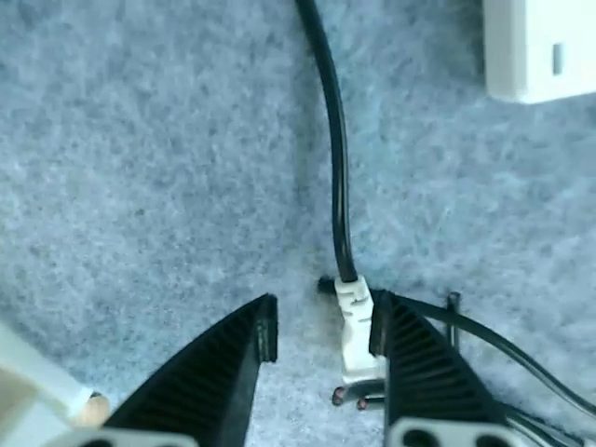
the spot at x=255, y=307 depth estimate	5 inches
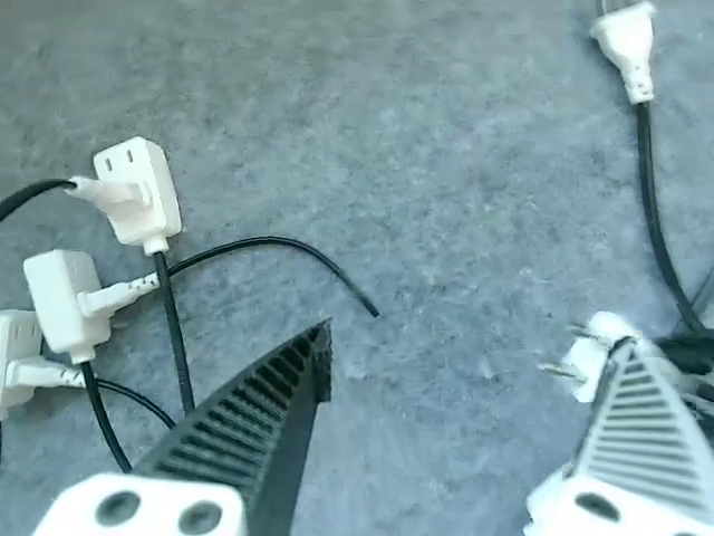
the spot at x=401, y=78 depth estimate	10 inches
